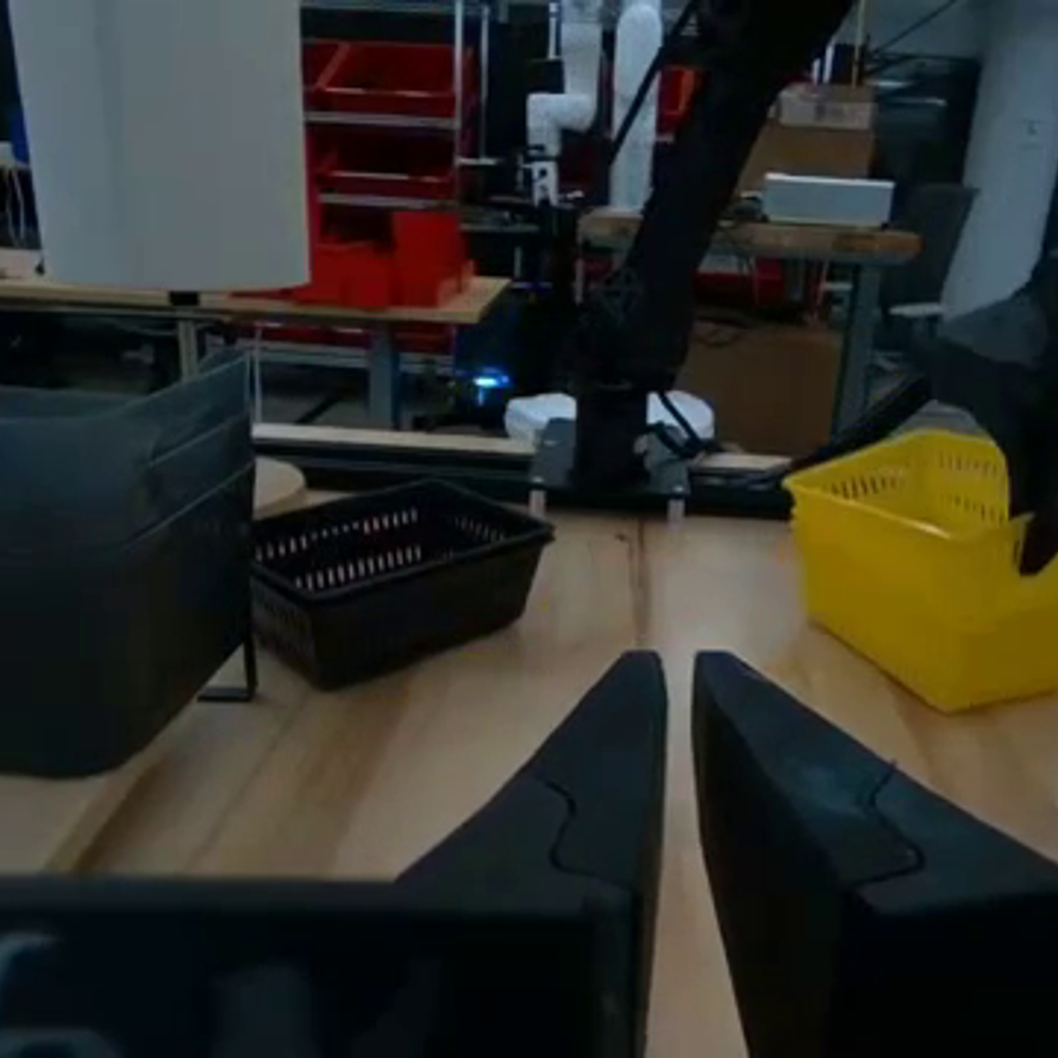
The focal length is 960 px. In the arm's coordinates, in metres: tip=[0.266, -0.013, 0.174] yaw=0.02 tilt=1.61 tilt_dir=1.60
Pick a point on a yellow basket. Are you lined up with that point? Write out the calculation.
Yellow basket: at (971, 630)
Going straight down, the gripper lands: below the picture
Error right in the picture ~ 0.183 m
Error up in the picture ~ 0.347 m
Picture right, in the arm's axes = (cos(yaw), sin(yaw)) = (cos(0.02), sin(0.02)) = (1.000, 0.020)
Picture up, in the arm's axes = (-sin(yaw), cos(yaw)) = (-0.020, 1.000)
Move = error right * picture right + error up * picture up = 0.183 * (1.000, 0.020) + 0.347 * (-0.020, 1.000) = (0.176, 0.351) m
Target = tip + move = (0.266, -0.013) + (0.176, 0.351) = (0.442, 0.338) m
Length of the move = sqrt(0.176**2 + 0.351**2) = 0.393 m
Lined up (within 0.02 m)? 0.393 >= 0.02, so no
